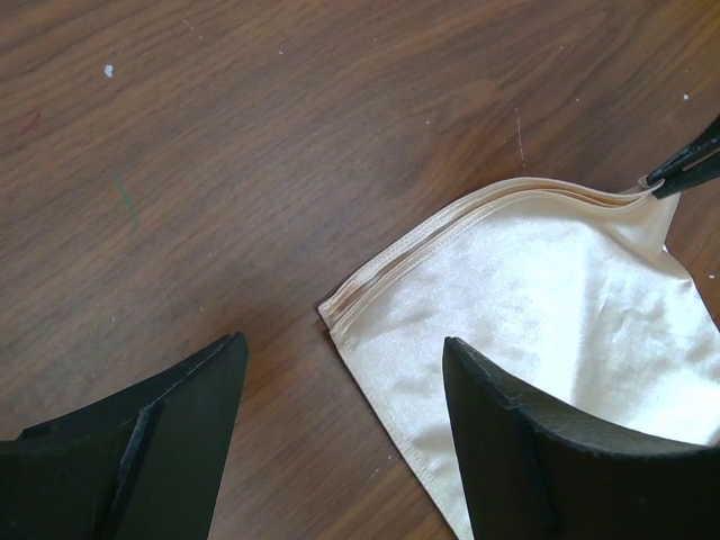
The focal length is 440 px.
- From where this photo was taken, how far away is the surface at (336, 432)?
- Roughly 9.7 inches.
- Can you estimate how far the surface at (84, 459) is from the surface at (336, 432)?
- Roughly 7.6 inches.
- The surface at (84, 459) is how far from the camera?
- Roughly 2.5 inches.
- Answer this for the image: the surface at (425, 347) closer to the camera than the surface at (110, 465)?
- Nope.
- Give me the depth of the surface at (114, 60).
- Roughly 8.6 inches.
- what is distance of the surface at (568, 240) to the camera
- Roughly 11.6 inches.
